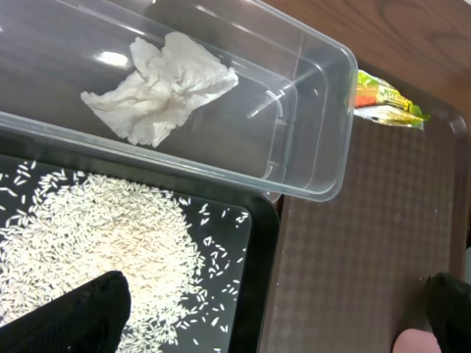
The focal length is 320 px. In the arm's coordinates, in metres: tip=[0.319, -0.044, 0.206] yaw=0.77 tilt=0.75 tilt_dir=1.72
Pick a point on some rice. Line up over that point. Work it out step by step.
Rice: pixel (101, 226)
Spot straight below the gripper: (161, 242)
Error right in the image ~ -0.048 m
Error up in the image ~ 0.014 m
Image right, in the arm's axes = (cos(yaw), sin(yaw)) = (cos(0.77), sin(0.77)) = (0.718, 0.696)
Image up, in the arm's axes = (-sin(yaw), cos(yaw)) = (-0.696, 0.718)
Move = error right * image right + error up * image up = -0.048 * (0.718, 0.696) + 0.014 * (-0.696, 0.718) = (-0.044, -0.023) m
Goal = tip + move = (0.319, -0.044) + (-0.044, -0.023) = (0.275, -0.067) m
Length of the move = sqrt((-0.044)**2 + (-0.023)**2) = 0.050 m
Lined up to begin with (within 0.02 m)? 0.050 >= 0.02, so no
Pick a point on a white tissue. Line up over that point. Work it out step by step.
White tissue: pixel (182, 77)
Spot straight below the gripper: (161, 242)
Error right in the image ~ 0.004 m
Error up in the image ~ 0.140 m
Image right, in the arm's axes = (cos(yaw), sin(yaw)) = (cos(0.77), sin(0.77)) = (0.718, 0.696)
Image up, in the arm's axes = (-sin(yaw), cos(yaw)) = (-0.696, 0.718)
Move = error right * image right + error up * image up = 0.004 * (0.718, 0.696) + 0.140 * (-0.696, 0.718) = (-0.095, 0.103) m
Goal = tip + move = (0.319, -0.044) + (-0.095, 0.103) = (0.224, 0.059) m
Length of the move = sqrt((-0.095)**2 + 0.103**2) = 0.140 m
Lined up to begin with (within 0.02 m)? 0.140 >= 0.02, so no
